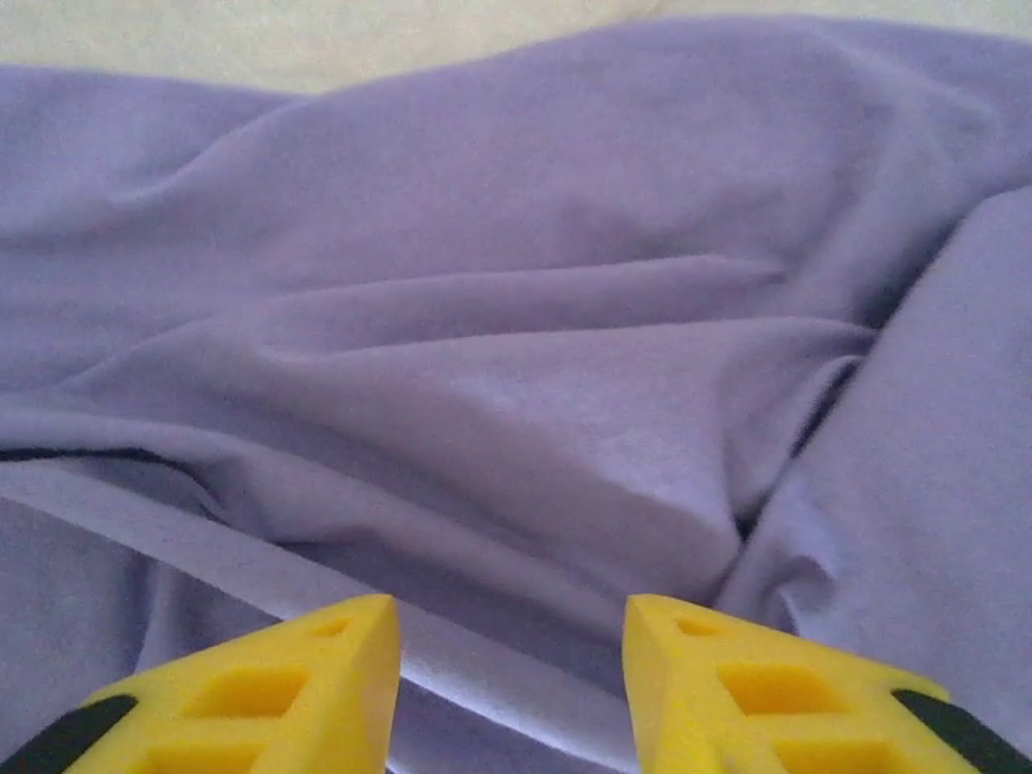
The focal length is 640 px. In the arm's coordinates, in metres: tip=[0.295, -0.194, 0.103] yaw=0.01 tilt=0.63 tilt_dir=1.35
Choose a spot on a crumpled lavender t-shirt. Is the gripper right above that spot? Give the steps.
Crumpled lavender t-shirt: pixel (532, 371)
Going straight down, the gripper lands at: (465, 571)
Error right in the image: about 0.017 m
Error up in the image: about 0.051 m
Image right, in the arm's axes = (cos(yaw), sin(yaw)) = (cos(0.01), sin(0.01)) = (1.000, 0.010)
Image up, in the arm's axes = (-sin(yaw), cos(yaw)) = (-0.010, 1.000)
Move = error right * image right + error up * image up = 0.017 * (1.000, 0.010) + 0.051 * (-0.010, 1.000) = (0.016, 0.051) m
Target = tip + move = (0.295, -0.194) + (0.016, 0.051) = (0.311, -0.143) m
Distance to move = sqrt(0.016^2 + 0.051^2) = 0.053 m
Lined up (within 0.02 m)? 0.053 >= 0.02, so no
